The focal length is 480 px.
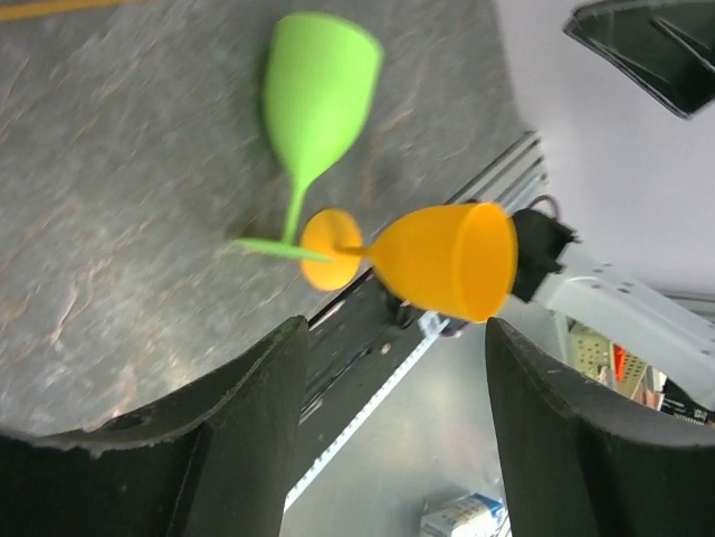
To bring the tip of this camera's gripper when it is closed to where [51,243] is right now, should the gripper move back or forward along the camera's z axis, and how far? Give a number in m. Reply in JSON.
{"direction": "forward", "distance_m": 0.153}

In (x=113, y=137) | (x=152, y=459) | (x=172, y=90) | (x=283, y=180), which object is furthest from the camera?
(x=283, y=180)

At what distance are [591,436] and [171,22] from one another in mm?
369

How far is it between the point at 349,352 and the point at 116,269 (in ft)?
0.742

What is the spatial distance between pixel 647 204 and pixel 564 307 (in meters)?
0.344

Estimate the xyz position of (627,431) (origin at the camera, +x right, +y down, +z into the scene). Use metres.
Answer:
(0.038, 0.023, 0.064)

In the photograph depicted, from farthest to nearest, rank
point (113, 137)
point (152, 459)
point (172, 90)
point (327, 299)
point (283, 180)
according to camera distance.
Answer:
point (327, 299)
point (283, 180)
point (172, 90)
point (113, 137)
point (152, 459)

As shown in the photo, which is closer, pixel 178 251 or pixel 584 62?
pixel 178 251

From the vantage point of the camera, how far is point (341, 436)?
18.77 inches

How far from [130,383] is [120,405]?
15mm

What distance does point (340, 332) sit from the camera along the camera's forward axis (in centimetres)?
46.9

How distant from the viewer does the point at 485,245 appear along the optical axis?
0.342 m

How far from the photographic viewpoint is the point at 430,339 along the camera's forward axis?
0.572 meters

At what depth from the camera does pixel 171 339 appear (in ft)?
1.170

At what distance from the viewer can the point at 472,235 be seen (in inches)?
13.23

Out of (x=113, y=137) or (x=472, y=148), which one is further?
(x=472, y=148)

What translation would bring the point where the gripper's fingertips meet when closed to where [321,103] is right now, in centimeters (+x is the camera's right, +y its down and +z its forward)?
(-3.8, -13.7, 20.2)

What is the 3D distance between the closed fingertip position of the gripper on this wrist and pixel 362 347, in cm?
34.7

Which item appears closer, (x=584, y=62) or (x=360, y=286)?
(x=360, y=286)

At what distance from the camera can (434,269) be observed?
1.076 feet

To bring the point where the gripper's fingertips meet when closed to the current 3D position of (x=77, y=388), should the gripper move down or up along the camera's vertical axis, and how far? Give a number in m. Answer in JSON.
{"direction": "down", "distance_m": 0.056}

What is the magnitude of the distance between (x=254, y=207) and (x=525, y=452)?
0.330 m

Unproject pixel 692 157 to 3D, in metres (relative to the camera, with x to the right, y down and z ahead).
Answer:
(0.448, -0.149, 0.601)

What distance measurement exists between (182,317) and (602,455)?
1.111 ft

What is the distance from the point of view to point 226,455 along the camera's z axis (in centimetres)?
8.0

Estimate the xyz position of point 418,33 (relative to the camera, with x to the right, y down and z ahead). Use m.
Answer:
(0.067, -0.255, 0.517)

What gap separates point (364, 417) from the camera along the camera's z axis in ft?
1.640
